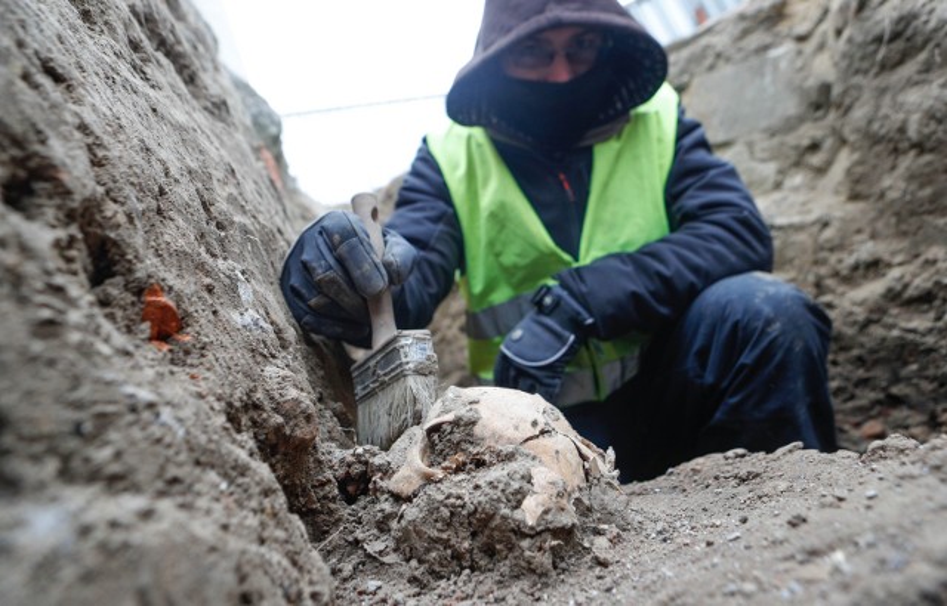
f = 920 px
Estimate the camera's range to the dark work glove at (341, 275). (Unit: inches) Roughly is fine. 34 in or so.
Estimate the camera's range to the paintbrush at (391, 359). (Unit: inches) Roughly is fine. 33 in or so.
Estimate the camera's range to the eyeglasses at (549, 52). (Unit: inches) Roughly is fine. 47 in or so.
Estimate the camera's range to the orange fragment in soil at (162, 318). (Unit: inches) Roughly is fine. 23 in or so.
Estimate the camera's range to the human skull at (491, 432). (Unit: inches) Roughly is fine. 28 in or so.
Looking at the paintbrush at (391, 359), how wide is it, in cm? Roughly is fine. My estimate is 8 cm.
